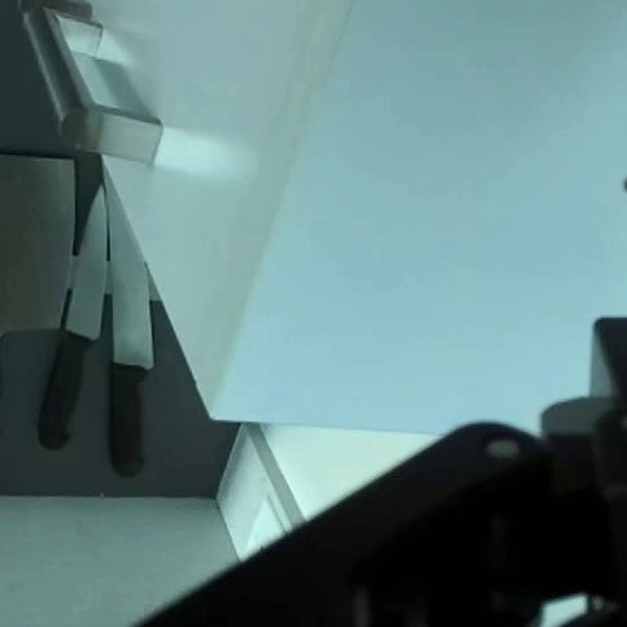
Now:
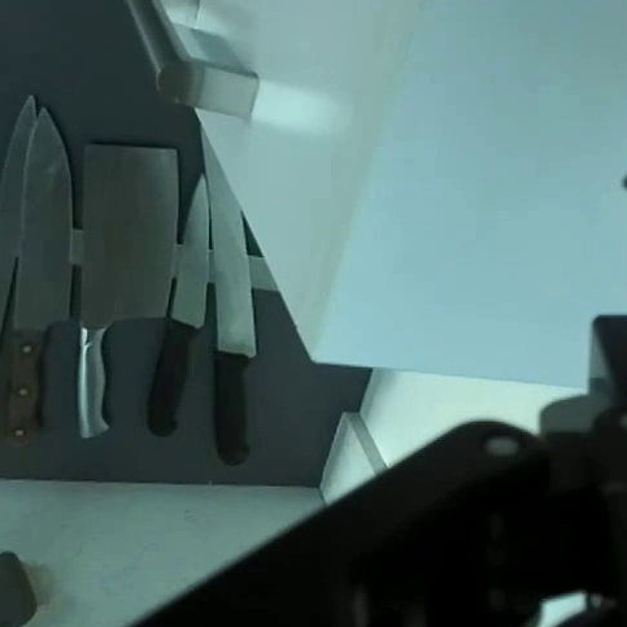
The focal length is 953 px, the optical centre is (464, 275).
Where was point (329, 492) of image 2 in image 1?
[227, 503]
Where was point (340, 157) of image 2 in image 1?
[241, 224]
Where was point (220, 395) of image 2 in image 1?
[115, 407]
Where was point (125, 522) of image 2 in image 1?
[12, 537]
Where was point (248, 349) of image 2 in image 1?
[145, 361]
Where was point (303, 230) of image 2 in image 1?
[203, 287]
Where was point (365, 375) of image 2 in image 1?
hidden
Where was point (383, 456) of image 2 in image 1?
[282, 468]
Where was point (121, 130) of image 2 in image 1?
[16, 139]
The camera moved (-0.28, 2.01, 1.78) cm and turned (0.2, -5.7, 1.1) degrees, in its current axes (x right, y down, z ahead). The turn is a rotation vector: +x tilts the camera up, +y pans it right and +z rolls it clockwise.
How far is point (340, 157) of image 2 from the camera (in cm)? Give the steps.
Same point in image 1: (241, 224)
Lens distortion: small
With the camera's turn undone = (241, 224) rotated by (-0.2, 5.7, -1.1) degrees = (338, 232)
Parallax in y = 232 - 157 = 75 px
Pixels from centre = 232 - 275 = -43 px
Depth = (focal length · move down - pixels from centre · move ahead) / parallax = (953 · 2.01 - (-43) · 1.78) / 75 = (1915.53 - (-76.54)) / 75 = 1992.07 / 75 = 26.6 cm
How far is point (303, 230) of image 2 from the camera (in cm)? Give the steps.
Same point in image 1: (203, 287)
Lens distortion: small
With the camera's turn undone = (203, 287) rotated by (-0.2, 5.7, -1.1) degrees = (303, 294)
Parallax in y = 294 - 230 = 64 px
Pixels from centre = 294 - 275 = 19 px
Depth = (focal length · move down - pixels from centre · move ahead) / parallax = (953 · 2.01 - 19 · 1.78) / 64 = (1915.53 - 33.82) / 64 = 1881.71 / 64 = 29.4 cm
